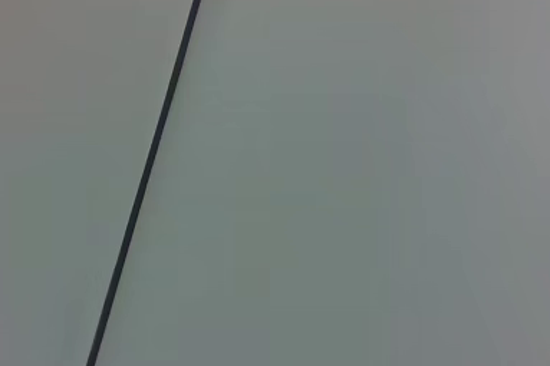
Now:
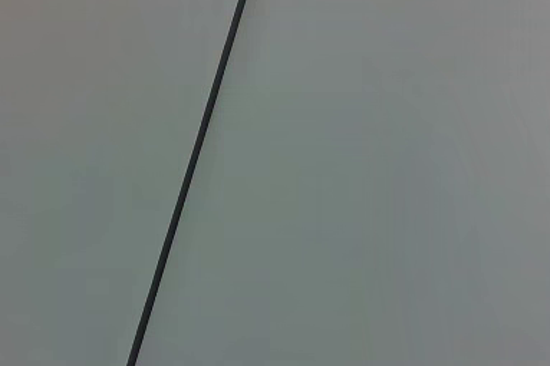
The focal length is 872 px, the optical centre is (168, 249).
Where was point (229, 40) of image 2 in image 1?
[188, 29]
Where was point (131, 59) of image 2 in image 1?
[87, 50]
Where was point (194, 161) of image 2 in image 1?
[154, 152]
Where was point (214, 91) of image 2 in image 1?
[174, 81]
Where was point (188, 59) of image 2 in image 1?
[147, 49]
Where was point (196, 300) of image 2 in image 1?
[157, 294]
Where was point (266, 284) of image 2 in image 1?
[229, 277]
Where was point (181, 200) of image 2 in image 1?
[141, 192]
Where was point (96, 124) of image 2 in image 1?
[53, 116]
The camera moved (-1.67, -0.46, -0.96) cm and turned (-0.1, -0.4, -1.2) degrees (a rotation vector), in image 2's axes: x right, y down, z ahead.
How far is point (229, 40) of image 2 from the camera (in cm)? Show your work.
In image 1: (188, 29)
Lens distortion: small
Without the rotation = (188, 29) rotated by (0.1, 0.4, 1.2) degrees = (199, 28)
Shift in x = 199 - 229 = -30 px
Pixels from centre = 199 - 168 = 31 px
Depth = (focal length · move right - pixels from centre · move ahead) / shift = (872 · (-1.67) - 31 · (-0.96)) / (-30) = (-1456.24 - (-29.76)) / (-30) = -1426.48 / (-30) = 47.5 cm
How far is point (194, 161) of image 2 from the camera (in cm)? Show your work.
In image 1: (154, 152)
Lens distortion: small
Without the rotation = (154, 152) rotated by (0.1, 0.4, 1.2) degrees = (162, 150)
Shift in x = 162 - 194 = -32 px
Pixels from centre = 162 - 168 = -6 px
Depth = (focal length · move right - pixels from centre · move ahead) / shift = (872 · (-1.67) - (-6) · (-0.96)) / (-32) = (-1456.24 - 5.76) / (-32) = -1462 / (-32) = 45.7 cm
